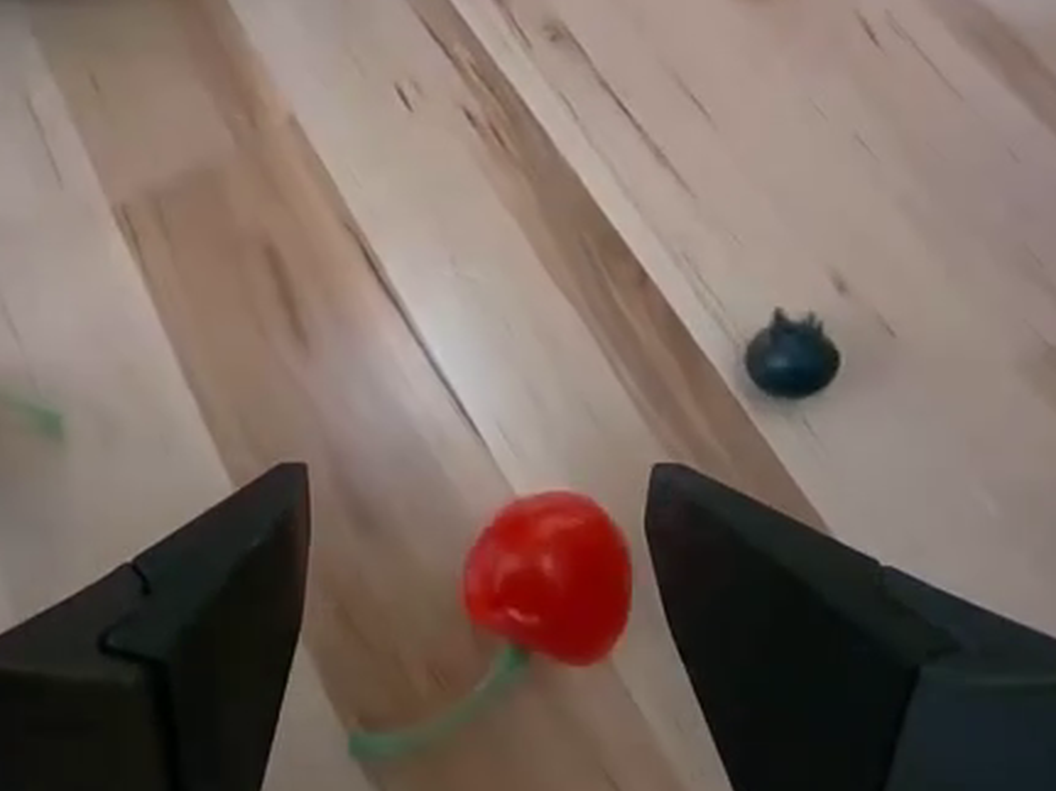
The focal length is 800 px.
Filling the blank in 'the dark berry is to the ___ of the small red cherry located at <545, 579>', which word makes it true, left or right? -> right
Were the small red cherry located at <545, 579> swapped with the dark berry, would the small red cherry located at <545, 579> move toward the right side of the frame? -> yes
When a scanner sweeps this picture from top to bottom, does it reach the dark berry earlier than the small red cherry located at <545, 579>? -> yes
